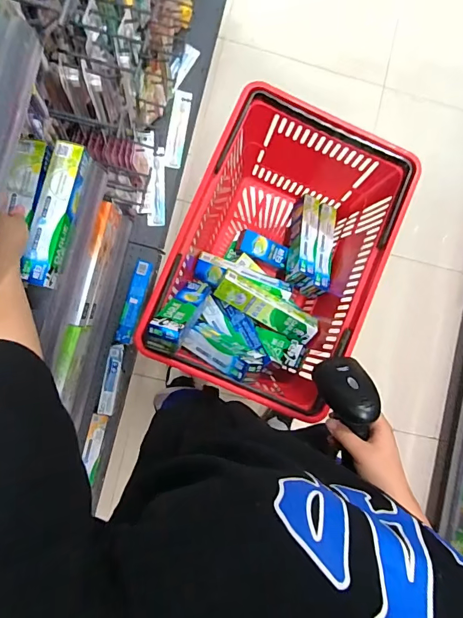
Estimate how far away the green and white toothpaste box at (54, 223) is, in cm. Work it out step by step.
Edge pixels: (73, 143), (34, 286)
Real size ≈ 20.4 cm
Size in pixels = √((73 − 34)² + (286 − 143)²) = 148 px
Focal length ≈ 410 px
Distance = focal length × real size ÷ size in pixels = 410 × 20.4 ÷ 148 = 56.5 cm
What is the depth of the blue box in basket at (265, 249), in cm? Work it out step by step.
Edge pixels: (238, 238), (286, 260)
Real size ≈ 10.7 cm
Size in pixels = √((286 − 238)² + (260 − 238)²) = 53 px
Distance = focal length × real size ÷ size in pixels = 410 × 10.7 ÷ 53 = 82.8 cm
